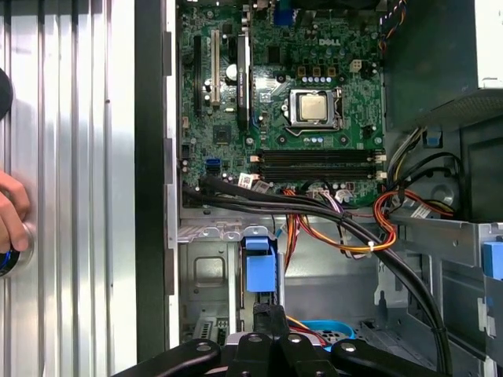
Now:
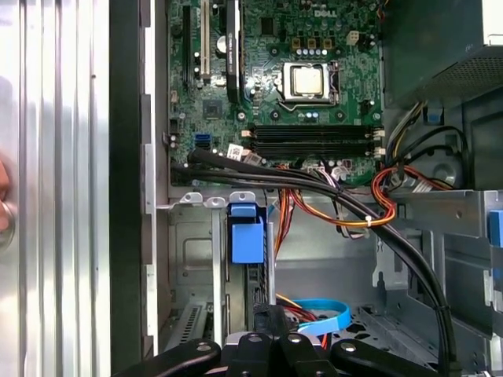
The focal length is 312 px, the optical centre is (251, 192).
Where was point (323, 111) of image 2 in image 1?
[327, 135]
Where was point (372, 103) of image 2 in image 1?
[374, 128]
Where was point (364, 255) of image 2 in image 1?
[366, 272]
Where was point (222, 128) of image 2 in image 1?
[231, 152]
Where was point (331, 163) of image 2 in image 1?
[335, 186]
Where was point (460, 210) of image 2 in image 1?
[456, 238]
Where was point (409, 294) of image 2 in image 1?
[408, 311]
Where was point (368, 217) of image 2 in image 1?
[370, 242]
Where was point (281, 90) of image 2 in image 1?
[288, 116]
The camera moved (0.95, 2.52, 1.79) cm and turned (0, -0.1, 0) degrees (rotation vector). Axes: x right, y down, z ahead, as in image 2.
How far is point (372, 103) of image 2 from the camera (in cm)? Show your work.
Same point in image 1: (374, 128)
Lens distortion: small
Without the rotation = (374, 128) rotated by (0, 0.1, 0) degrees = (375, 128)
Shift in y = 128 − 103 = 25 px
Pixels from centre = 128 − 192 = -64 px
Depth = (focal length × move down − pixels from centre × move ahead) ÷ shift = (312 × 2.52 − (-64) × 1.79) ÷ 25 = (786.24 − (-114.56)) ÷ 25 = 900.8 ÷ 25 = 36.0 cm
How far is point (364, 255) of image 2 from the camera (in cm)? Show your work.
Same point in image 1: (366, 272)
Lens distortion: small
Without the rotation = (366, 272) rotated by (0, 0.1, 0) degrees = (367, 272)
Shift in y = 272 − 255 = 17 px
Pixels from centre = 272 − 192 = 80 px
Depth = (focal length × move down − pixels from centre × move ahead) ÷ shift = (312 × 2.52 − 80 × 1.79) ÷ 17 = (786.24 − 143.2) ÷ 17 = 643.04 ÷ 17 = 37.8 cm
